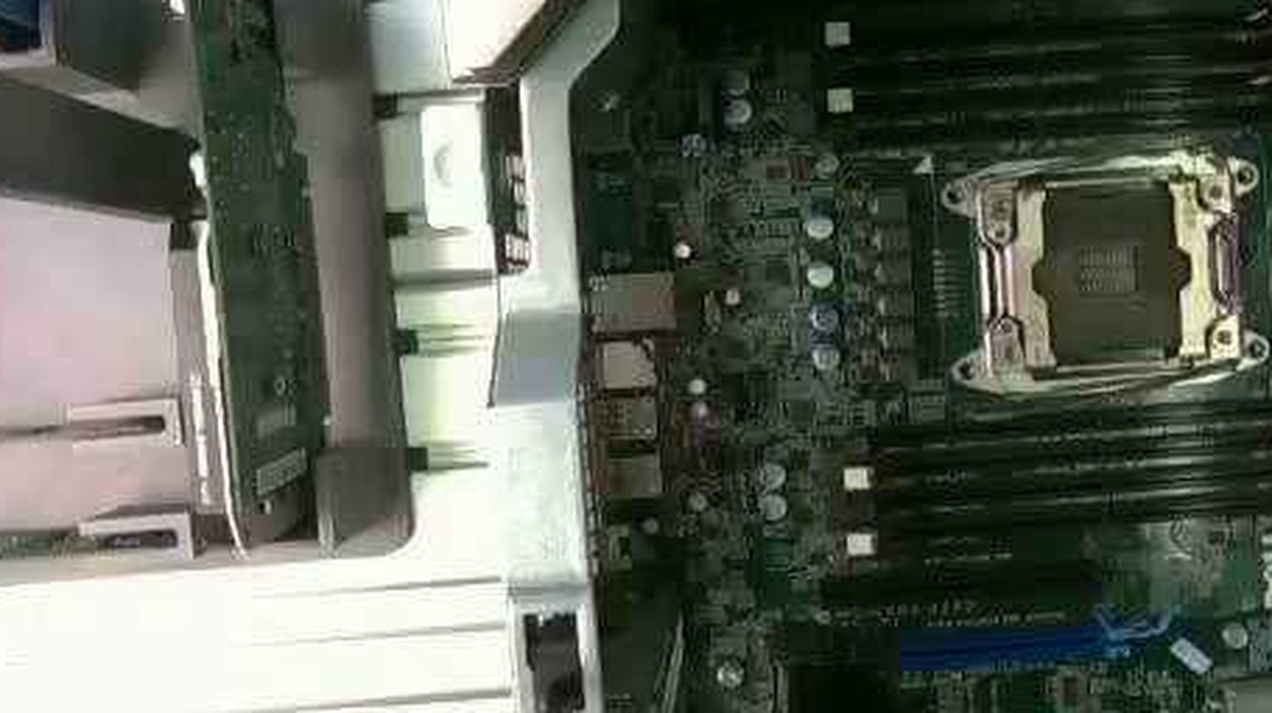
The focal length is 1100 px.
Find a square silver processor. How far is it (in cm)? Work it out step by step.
Location: (1111, 269)
Opposite edges: (980, 280), (1240, 267)
Size in the image = √((1240 − 980)² + (280 − 267)²) = 260 px
True size ≈ 8.5 cm
Depth = focal length × true size / size in the image = 1100 × 8.5 / 260 = 36.0 cm
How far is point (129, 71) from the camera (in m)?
0.358
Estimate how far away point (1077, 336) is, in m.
0.355
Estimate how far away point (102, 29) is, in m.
0.346
